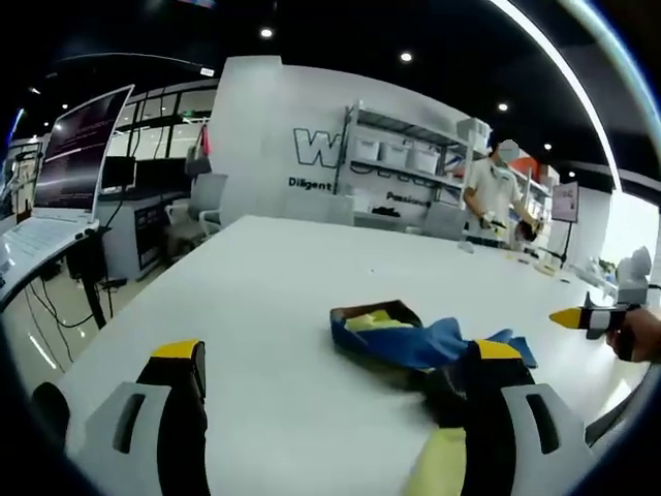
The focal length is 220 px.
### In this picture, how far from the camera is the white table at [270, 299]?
356 mm

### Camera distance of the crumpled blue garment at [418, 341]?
227 mm

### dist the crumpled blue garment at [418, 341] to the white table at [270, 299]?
247 mm

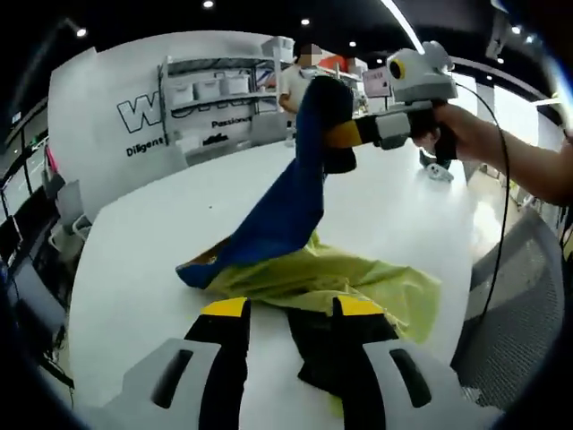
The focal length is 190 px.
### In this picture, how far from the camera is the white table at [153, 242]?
356 mm

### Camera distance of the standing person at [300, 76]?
1287 mm

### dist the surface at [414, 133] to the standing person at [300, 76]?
1567 mm

